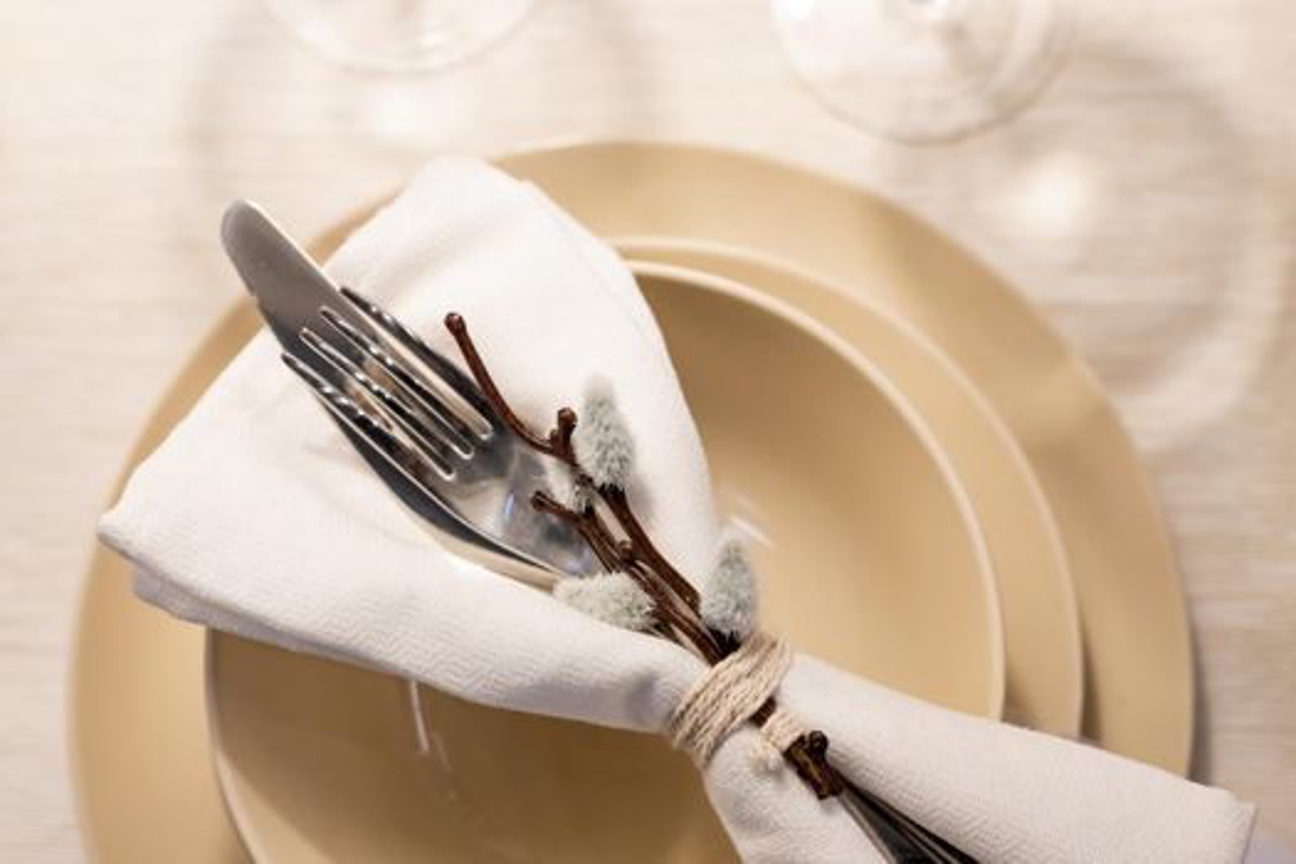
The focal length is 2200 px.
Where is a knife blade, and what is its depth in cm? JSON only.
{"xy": [299, 309], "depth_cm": 49.3}
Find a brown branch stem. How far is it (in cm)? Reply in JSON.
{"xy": [638, 556], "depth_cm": 47.2}
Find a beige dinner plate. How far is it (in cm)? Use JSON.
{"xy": [978, 351], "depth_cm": 56.1}
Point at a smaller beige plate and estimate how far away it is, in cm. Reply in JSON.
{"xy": [968, 457], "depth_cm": 53.8}
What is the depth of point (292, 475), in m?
0.484
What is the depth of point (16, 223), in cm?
61.1
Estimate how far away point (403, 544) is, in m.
0.478
